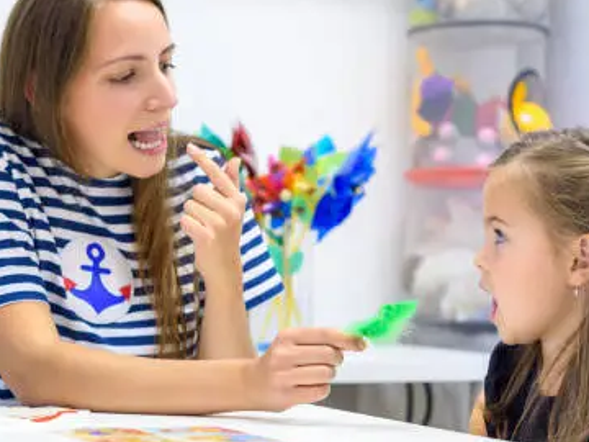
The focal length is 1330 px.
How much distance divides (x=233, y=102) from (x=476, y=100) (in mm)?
474

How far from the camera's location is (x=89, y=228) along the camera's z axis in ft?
4.67

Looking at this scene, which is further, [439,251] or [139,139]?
[439,251]

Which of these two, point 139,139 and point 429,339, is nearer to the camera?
point 139,139

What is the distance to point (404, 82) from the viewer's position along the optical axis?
2759 mm

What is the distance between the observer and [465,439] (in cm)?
97

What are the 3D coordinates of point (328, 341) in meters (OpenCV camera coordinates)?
(0.03, 0.10, 1.12)

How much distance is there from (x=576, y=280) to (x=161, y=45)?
0.52m

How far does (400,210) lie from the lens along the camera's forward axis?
108 inches

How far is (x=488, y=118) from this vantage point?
8.27 feet

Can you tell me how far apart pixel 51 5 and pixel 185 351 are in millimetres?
404

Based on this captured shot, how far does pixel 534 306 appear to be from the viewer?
1314 mm

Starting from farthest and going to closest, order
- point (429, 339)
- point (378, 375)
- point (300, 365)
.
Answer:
point (429, 339) > point (378, 375) > point (300, 365)

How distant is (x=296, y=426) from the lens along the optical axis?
1043mm

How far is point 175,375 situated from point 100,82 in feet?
1.35

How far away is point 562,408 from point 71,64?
0.64 m

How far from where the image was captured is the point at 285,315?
242 centimetres

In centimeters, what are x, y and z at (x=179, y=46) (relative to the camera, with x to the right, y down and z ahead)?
(-22, -34, 257)

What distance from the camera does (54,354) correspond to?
123 centimetres

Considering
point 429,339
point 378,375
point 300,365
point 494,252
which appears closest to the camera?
point 300,365

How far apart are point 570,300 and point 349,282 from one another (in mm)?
1395

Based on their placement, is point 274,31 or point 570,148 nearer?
point 570,148

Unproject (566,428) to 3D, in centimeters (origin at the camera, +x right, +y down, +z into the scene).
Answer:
(25, 19, 122)
